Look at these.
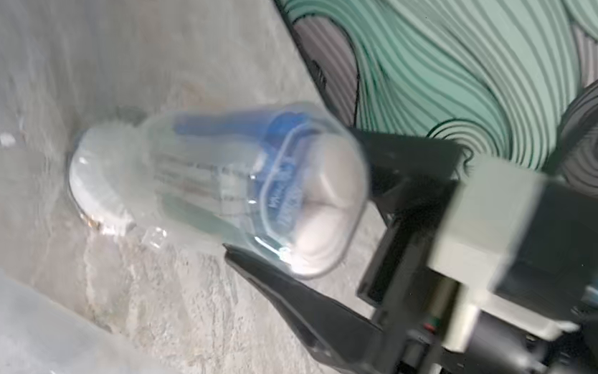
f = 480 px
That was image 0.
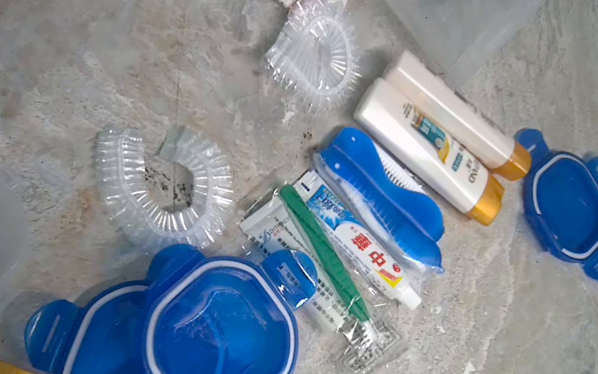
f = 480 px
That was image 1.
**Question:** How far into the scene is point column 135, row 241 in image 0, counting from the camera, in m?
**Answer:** around 0.350 m

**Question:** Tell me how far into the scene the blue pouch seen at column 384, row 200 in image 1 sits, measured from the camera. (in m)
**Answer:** around 0.326 m

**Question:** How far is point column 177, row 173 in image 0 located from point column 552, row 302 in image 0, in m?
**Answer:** around 0.173 m

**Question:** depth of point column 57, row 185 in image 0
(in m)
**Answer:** around 0.322 m

